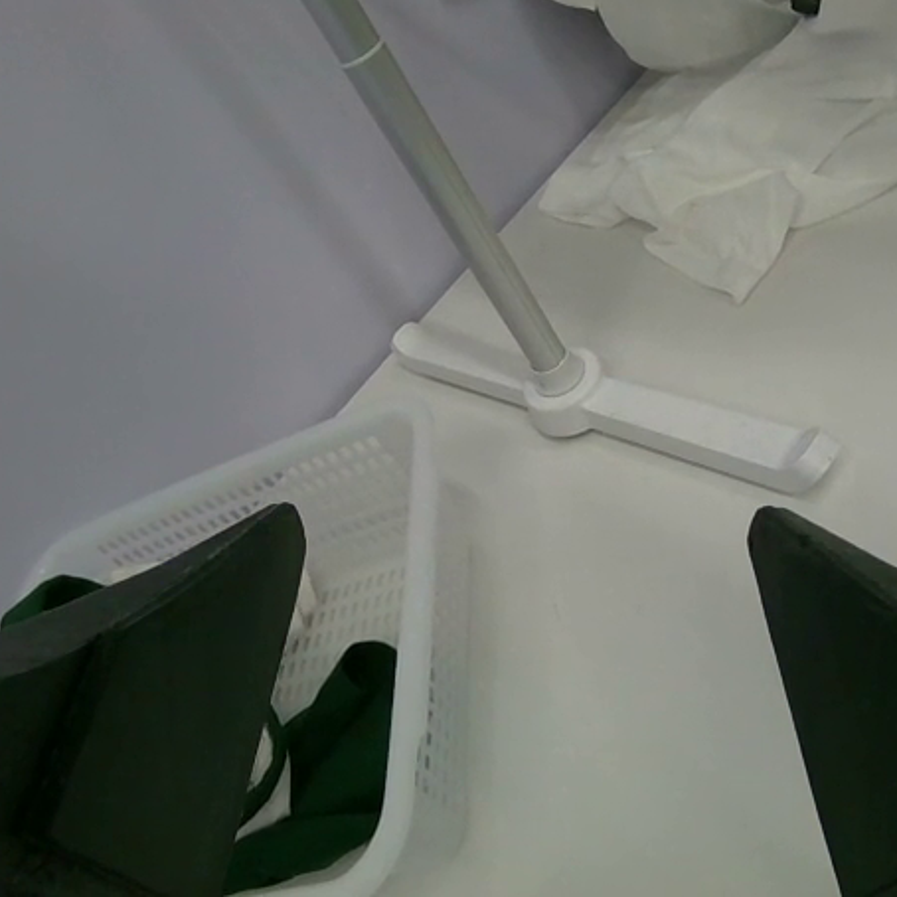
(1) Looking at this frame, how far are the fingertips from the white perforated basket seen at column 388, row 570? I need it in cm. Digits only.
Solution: 38.7
